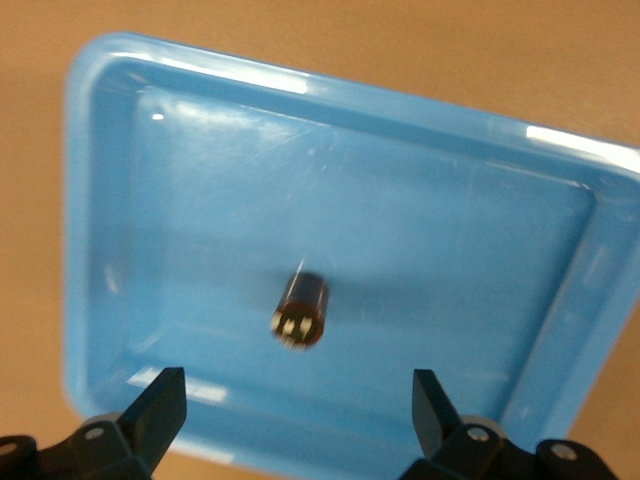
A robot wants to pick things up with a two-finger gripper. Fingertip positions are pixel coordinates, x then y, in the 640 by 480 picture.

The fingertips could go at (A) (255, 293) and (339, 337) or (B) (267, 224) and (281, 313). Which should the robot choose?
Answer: A

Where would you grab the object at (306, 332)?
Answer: [[265, 292], [343, 315]]

